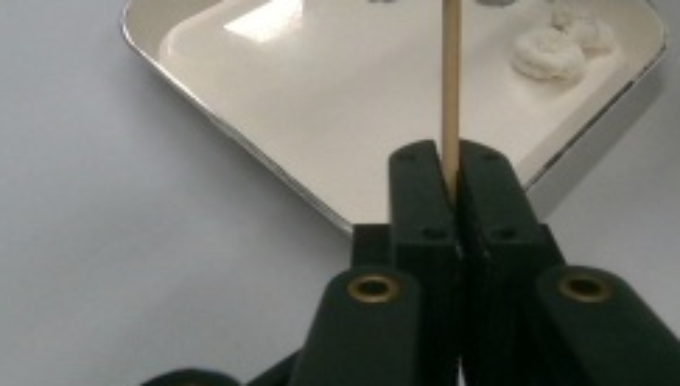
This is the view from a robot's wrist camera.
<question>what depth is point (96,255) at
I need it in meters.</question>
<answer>0.171</answer>
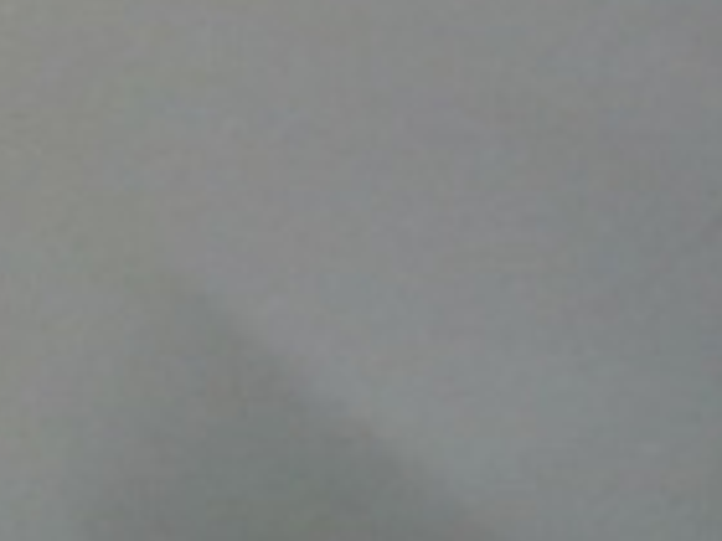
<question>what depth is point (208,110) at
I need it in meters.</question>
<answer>0.147</answer>
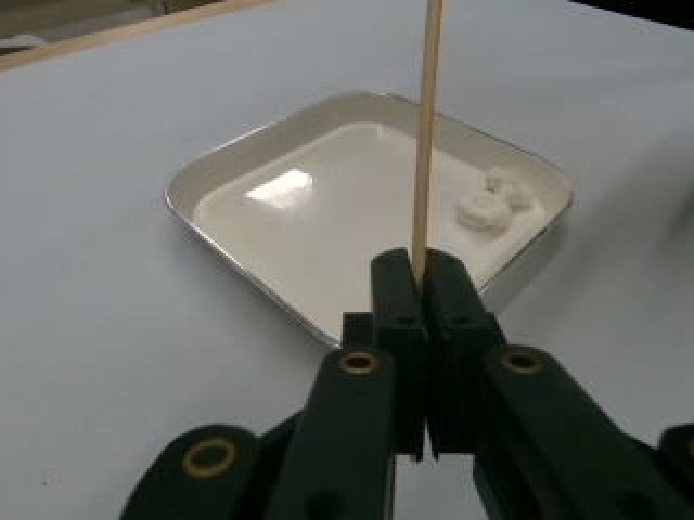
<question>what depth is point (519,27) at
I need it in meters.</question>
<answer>0.419</answer>
